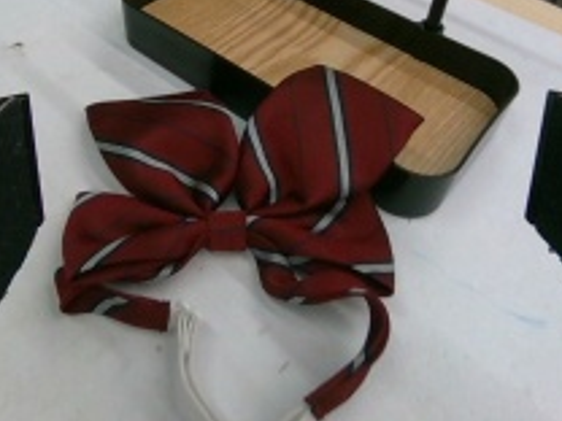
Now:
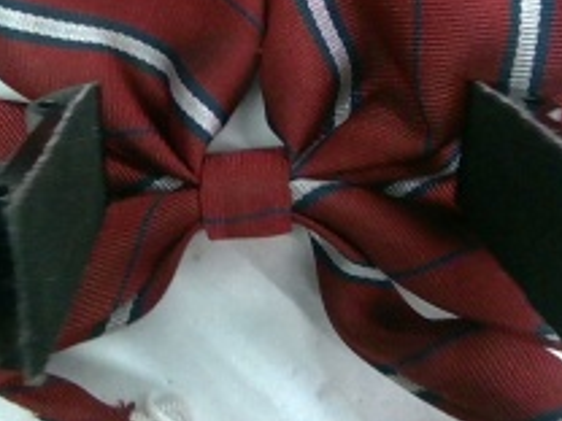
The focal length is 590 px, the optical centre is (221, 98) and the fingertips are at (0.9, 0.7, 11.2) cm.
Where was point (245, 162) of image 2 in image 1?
[228, 212]
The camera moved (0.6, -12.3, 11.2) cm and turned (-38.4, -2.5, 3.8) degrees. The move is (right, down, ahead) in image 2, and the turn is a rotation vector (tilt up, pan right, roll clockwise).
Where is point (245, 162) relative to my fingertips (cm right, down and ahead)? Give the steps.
In image 1: (228, 212)
Lens distortion: small
Corrected for the turn = (228, 212) rotated by (38.4, 2.5, -3.8) degrees = (251, -210)
Shift in y = -210 − 162 = -372 px
Pixels from centre = -210 − 98 = -308 px
Depth = (focal length × move down − pixels from centre × move ahead) / shift = (590 × (-12.3) − (-308) × 11.2) / (-372) = (-7257 − (-3449.6)) / (-372) = -3807.4 / (-372) = 10.2 cm
Right of the camera = (x − centre x) × depth / focal length = (245 − 221) × 10.2 / 590 = 0.4 cm
Down from the camera = (y − centre y) × depth / focal length = (162 − 98) × 10.2 / 590 = 1.1 cm
From the fingertips = (right, down, depth) − fingertips = (0.4, 1.1, 10.2) − (0.9, 0.7, 11.2) = (-0.5, 0.4, -1.0) cm
Would the fingertips close on that exact spot? yes
